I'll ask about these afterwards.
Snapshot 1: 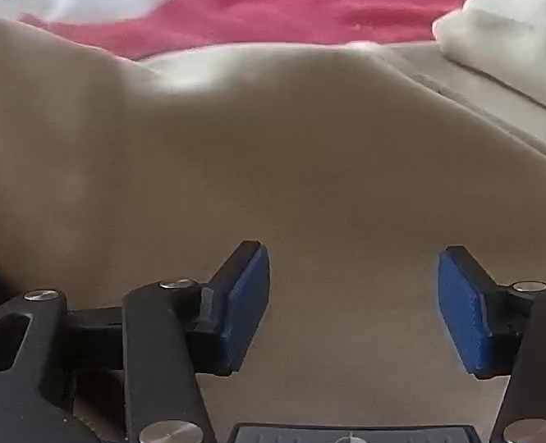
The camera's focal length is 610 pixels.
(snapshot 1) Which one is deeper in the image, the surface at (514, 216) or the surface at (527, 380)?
The surface at (514, 216) is deeper.
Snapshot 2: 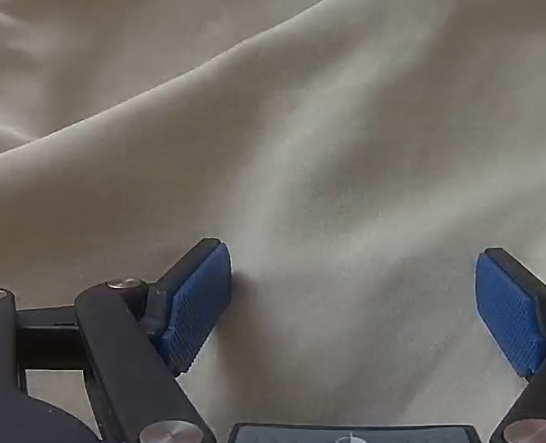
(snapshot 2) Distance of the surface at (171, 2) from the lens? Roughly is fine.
Estimated at 221 mm.
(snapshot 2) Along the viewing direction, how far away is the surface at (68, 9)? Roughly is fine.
209 mm, roughly.
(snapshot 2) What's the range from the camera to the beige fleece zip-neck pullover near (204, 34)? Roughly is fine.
It's about 219 mm away.
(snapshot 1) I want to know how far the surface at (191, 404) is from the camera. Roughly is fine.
Looks like 76 mm.
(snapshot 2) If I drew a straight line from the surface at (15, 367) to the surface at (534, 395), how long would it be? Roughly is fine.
I'd say 68 mm.
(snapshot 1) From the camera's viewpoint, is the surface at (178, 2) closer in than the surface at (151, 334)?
No.
